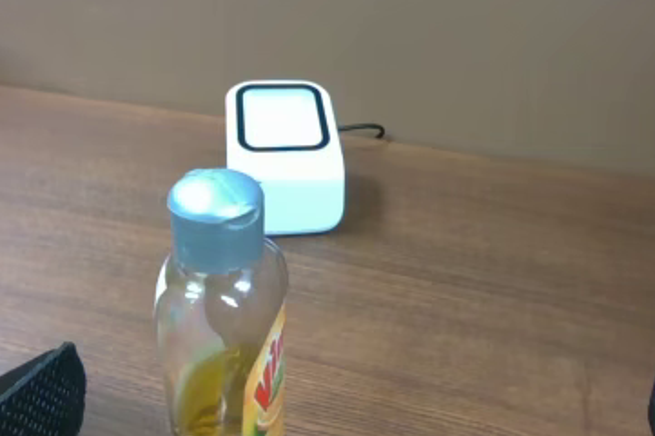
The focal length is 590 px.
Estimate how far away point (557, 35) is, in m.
0.564
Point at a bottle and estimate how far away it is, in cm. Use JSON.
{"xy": [222, 300], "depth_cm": 19.4}
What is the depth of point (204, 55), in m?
0.656
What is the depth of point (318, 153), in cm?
45.9
